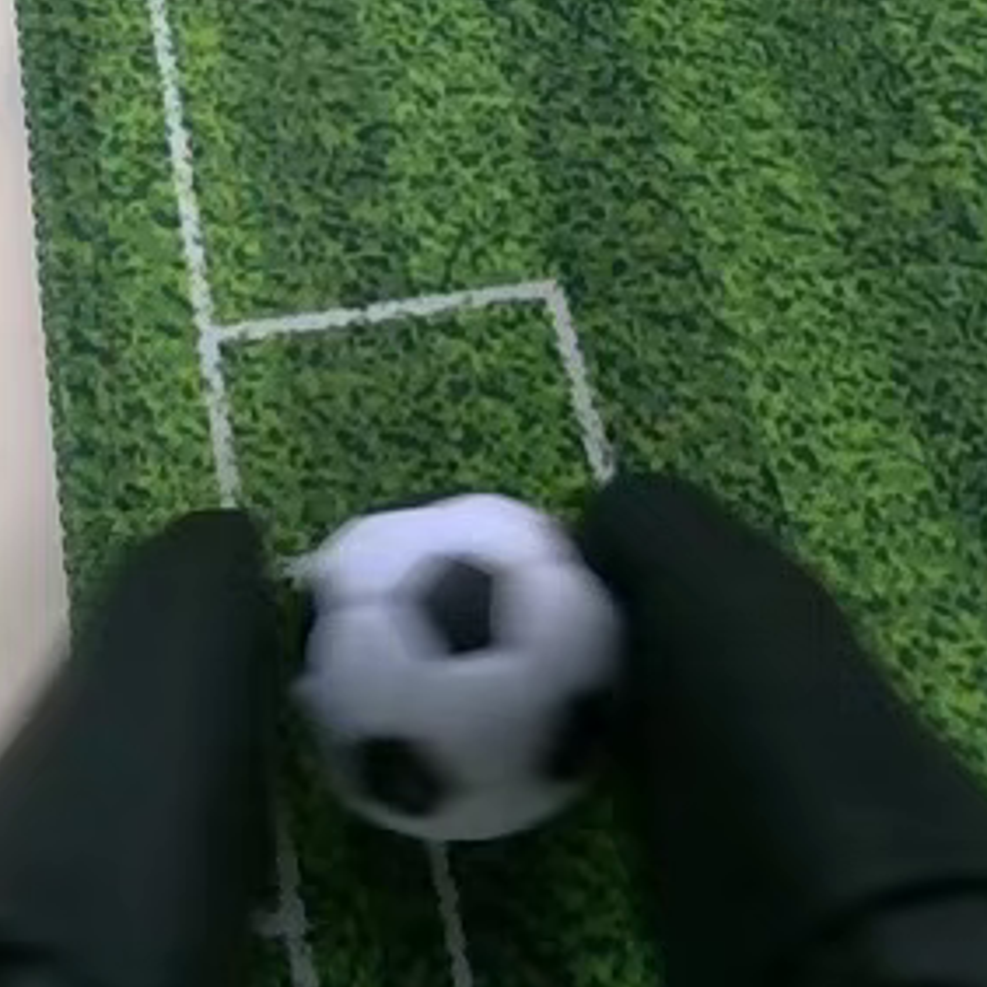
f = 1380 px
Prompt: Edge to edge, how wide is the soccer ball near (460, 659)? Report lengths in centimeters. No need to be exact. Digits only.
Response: 2

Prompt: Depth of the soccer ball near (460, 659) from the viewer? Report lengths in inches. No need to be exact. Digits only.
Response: 3

